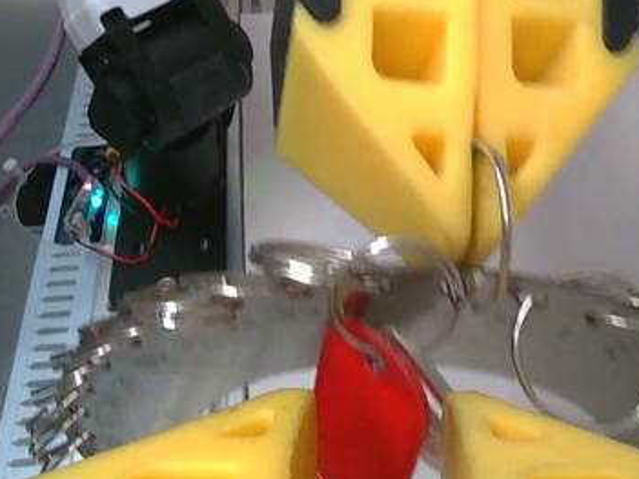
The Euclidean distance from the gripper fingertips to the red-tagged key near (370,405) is 0.9 centimetres.
